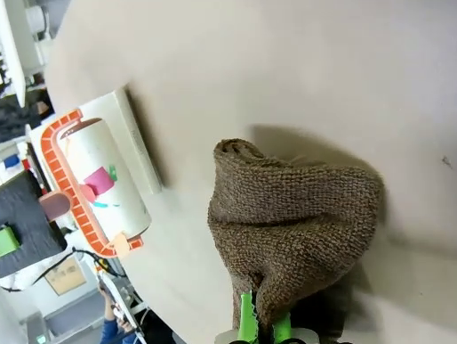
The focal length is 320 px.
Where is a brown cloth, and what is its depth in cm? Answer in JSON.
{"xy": [291, 225], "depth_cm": 11.8}
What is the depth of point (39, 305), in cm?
512.5
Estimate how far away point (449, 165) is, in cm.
8.6
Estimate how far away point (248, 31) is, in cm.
13.4
